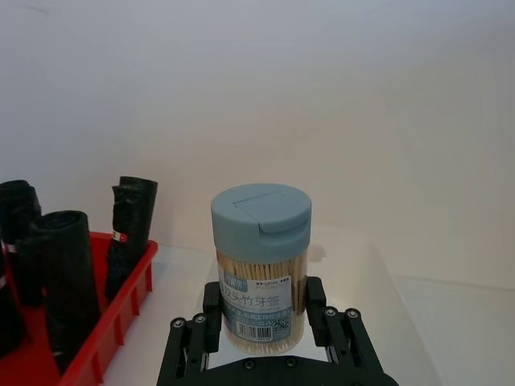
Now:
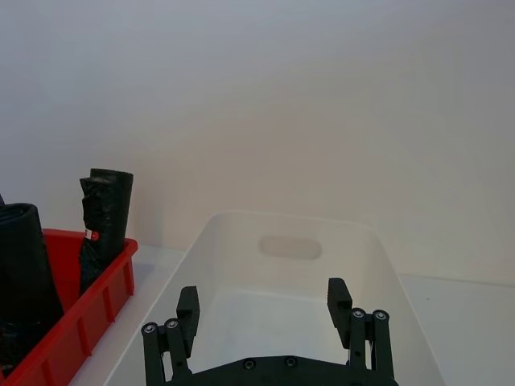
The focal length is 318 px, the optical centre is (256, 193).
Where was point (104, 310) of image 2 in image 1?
[131, 305]
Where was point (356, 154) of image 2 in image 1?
[355, 169]
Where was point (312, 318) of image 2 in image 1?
hidden
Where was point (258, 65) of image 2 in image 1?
[273, 87]
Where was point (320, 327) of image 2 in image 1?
hidden
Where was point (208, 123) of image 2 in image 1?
[224, 136]
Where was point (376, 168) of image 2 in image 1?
[372, 182]
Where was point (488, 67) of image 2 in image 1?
[471, 101]
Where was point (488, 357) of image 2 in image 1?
[461, 345]
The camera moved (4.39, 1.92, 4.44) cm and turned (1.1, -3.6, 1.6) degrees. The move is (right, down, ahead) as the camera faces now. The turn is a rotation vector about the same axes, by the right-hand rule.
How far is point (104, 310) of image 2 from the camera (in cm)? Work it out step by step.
Same point in image 1: (131, 305)
Lens distortion: small
With the camera's turn undone = (131, 305) rotated by (-1.1, 3.6, -1.6) degrees = (156, 312)
Disparity in x = 156 - 104 = 52 px
Pixels from centre = 156 - 256 = -100 px
Depth = (focal length * move right - pixels from centre * move ahead) / disparity = (318 * 4.39 - (-100) * 4.44) / 52 = (1396.02 - (-444)) / 52 = 1840.02 / 52 = 35.4 cm
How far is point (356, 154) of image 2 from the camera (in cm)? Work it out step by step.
Same point in image 1: (355, 169)
Lens distortion: small
With the camera's turn undone = (355, 169) rotated by (-1.1, 3.6, -1.6) degrees = (377, 172)
Disparity in x = 377 - 356 = 21 px
Pixels from centre = 377 - 256 = 121 px
Depth = (focal length * move right - pixels from centre * move ahead) / disparity = (318 * 4.39 - 121 * 4.44) / 21 = (1396.02 - 537.24) / 21 = 858.78 / 21 = 40.9 cm
